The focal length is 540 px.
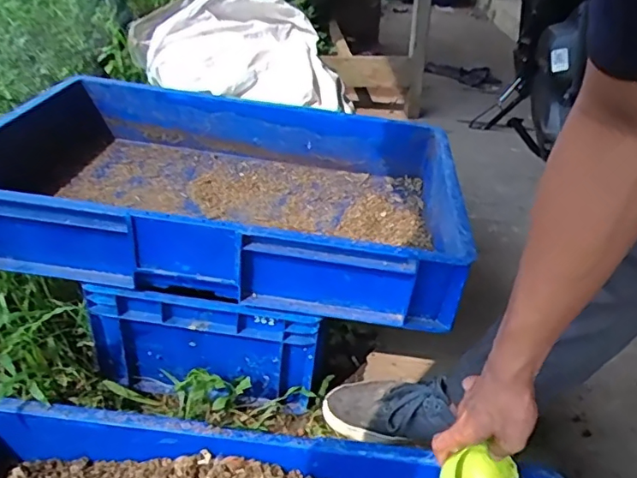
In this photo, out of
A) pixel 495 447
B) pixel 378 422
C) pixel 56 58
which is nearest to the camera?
pixel 495 447

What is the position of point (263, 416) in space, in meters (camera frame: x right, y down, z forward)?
(-0.080, 0.259, 0.775)

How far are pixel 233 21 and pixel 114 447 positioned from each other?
1.143 m

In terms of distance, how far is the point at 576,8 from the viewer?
116.0 cm

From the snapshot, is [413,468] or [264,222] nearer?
[413,468]

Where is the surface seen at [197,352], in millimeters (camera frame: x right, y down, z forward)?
(-173, 162, 765)

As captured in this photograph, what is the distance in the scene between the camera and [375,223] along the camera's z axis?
893 millimetres

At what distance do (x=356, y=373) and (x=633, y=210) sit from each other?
0.579 metres

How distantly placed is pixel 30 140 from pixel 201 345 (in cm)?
42.7

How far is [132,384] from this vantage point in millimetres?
805

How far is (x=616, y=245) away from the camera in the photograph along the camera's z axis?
39.5 cm

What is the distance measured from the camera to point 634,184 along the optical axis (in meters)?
0.369

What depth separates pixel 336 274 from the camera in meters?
0.676

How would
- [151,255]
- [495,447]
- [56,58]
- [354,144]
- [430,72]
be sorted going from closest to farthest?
1. [495,447]
2. [151,255]
3. [354,144]
4. [56,58]
5. [430,72]

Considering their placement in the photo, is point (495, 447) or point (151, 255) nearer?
point (495, 447)

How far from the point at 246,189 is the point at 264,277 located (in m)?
0.309

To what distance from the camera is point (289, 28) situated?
1.607 m

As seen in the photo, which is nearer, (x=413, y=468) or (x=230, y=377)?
(x=413, y=468)

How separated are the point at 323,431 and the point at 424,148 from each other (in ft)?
1.770

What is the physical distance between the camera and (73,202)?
2.109 feet

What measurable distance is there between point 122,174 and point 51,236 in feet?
0.983

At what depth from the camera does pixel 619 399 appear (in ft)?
2.788

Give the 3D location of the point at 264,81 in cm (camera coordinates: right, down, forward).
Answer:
(-13.4, -39.3, 137.7)
